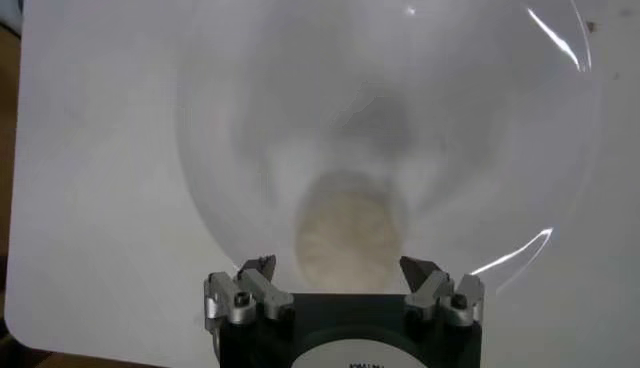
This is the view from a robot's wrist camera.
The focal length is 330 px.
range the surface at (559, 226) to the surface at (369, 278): 164 millimetres
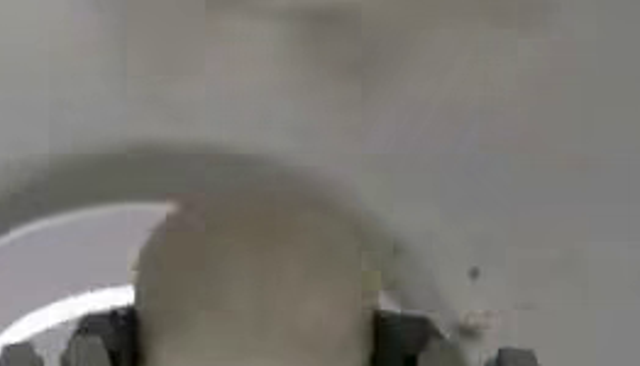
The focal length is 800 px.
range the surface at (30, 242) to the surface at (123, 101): 79 millimetres
